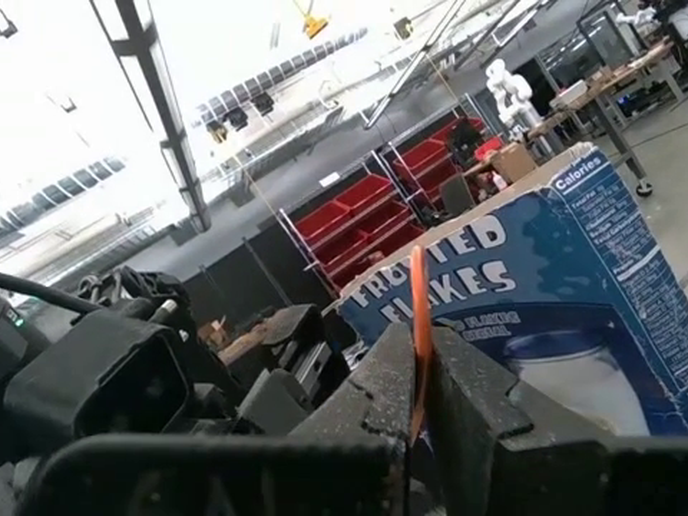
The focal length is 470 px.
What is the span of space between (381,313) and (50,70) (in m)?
3.208

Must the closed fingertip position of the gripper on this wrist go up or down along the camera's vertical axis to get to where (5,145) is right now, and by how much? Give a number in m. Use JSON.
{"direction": "up", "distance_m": 0.743}

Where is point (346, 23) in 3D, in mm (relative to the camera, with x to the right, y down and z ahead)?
(21, -2093, 4149)

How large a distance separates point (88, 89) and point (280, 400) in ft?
11.304

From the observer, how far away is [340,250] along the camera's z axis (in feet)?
12.835

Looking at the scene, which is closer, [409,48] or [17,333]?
[17,333]

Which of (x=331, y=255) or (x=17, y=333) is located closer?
(x=17, y=333)

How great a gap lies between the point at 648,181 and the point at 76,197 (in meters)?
4.436

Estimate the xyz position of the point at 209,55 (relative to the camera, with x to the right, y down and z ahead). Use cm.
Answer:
(-95.3, -144.5, 335.6)

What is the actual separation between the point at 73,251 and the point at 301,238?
6.068 feet

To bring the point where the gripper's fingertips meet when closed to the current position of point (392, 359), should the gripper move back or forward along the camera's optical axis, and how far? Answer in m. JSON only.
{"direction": "back", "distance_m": 0.026}

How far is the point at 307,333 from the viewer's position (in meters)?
0.258

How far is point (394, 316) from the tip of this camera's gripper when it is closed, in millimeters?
205

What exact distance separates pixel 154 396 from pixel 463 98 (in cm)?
489.4

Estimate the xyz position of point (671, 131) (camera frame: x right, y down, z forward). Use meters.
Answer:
(3.196, -1.238, 4.338)

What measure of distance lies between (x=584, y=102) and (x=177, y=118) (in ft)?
9.191

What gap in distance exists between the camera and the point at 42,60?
8.783 feet

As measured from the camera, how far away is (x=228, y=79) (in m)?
3.743

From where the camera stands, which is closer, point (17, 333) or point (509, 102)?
point (17, 333)

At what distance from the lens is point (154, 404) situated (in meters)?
0.190

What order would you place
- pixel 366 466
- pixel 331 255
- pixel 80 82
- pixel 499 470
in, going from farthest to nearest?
pixel 331 255, pixel 80 82, pixel 499 470, pixel 366 466

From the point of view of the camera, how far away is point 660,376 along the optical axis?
20.5 cm

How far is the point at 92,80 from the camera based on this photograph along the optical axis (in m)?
2.986

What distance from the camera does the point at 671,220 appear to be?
276.2 centimetres

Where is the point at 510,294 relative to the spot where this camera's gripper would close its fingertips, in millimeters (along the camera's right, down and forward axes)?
(71, 0, 131)

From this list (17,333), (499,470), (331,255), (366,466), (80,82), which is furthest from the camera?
(331,255)

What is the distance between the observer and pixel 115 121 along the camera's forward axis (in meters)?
3.399
